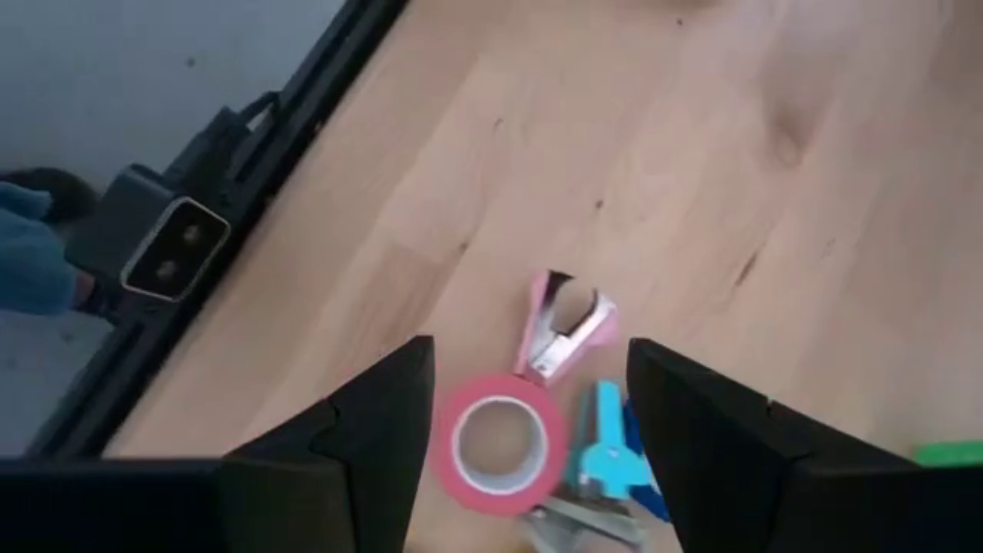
- From the gripper's perspective, how far above or below its aim is the pink tape @ x=498, y=440?
- down by 10.6 cm
- Which way is the pink tape @ x=498, y=440 from the fingertips, left or right, and how far?
- left by 0.7 cm
- Camera distance of the pink tape @ x=498, y=440?
- 24.6 cm
